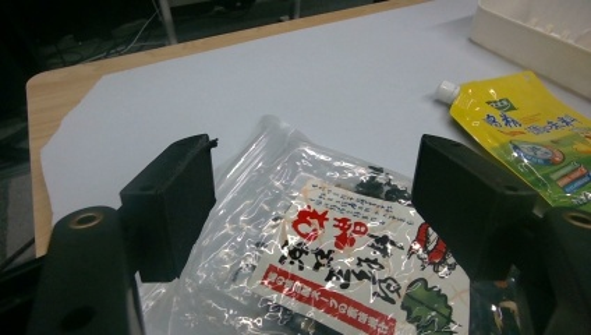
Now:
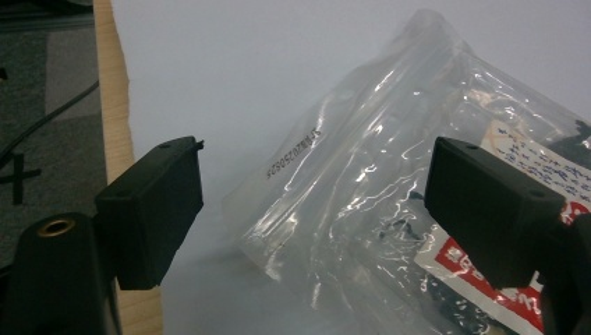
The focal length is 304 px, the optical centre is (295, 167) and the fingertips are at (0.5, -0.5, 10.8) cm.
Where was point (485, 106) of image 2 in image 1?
[304, 171]
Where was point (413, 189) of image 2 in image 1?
[247, 241]
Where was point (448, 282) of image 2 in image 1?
[277, 300]
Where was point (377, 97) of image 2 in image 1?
[231, 178]
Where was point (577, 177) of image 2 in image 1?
[363, 205]
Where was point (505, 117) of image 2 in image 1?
[318, 176]
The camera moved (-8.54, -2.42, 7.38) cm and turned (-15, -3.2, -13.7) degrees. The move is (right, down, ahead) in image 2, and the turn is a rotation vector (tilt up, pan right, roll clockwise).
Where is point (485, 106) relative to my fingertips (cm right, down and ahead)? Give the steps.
Match in image 1: (304, 171)
Lens distortion: small
Without the rotation = (304, 171) rotated by (15, 3.2, 13.7) degrees = (330, 95)
Parallax in x = 330 - 485 = -155 px
Pixels from centre = 330 - 295 = 35 px
Depth = (focal length * move right - pixels from centre * move ahead) / parallax = (304 * (-8.54) - 35 * 7.38) / (-155) = (-2596.16 - 258.3) / (-155) = -2854.46 / (-155) = 18.4 cm
Right of the camera ~ 11.6 cm
Down from the camera ~ -3.8 cm
From the fingertips = (right, down, depth) - fingertips = (11.6, -3.8, 18.4) - (0.5, -0.5, 10.8) = (11.1, -3.3, 7.6) cm
If I closed now, would that point be between the fingertips? no
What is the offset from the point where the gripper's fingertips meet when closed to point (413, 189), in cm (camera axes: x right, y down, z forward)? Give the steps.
Match in image 1: (247, 241)
Lens distortion: small
Without the rotation = (247, 241) rotated by (15, 3.2, 13.7) degrees = (259, 150)
Parallax in x = 259 - 413 = -154 px
Pixels from centre = 259 - 295 = -36 px
Depth = (focal length * move right - pixels from centre * move ahead) / parallax = (304 * (-8.54) - (-36) * 7.38) / (-154) = (-2596.16 - (-265.68)) / (-154) = -2330.48 / (-154) = 15.1 cm
Right of the camera = (x - centre x) * depth / focal length = (413 - 295) * 15.1 / 304 = 5.9 cm
Down from the camera = (y - centre y) * depth / focal length = (189 - 167) * 15.1 / 304 = 1.1 cm
From the fingertips = (right, down, depth) - fingertips = (5.9, 1.1, 15.1) - (0.5, -0.5, 10.8) = (5.4, 1.6, 4.3) cm
If I closed now, would that point be between the fingertips? no
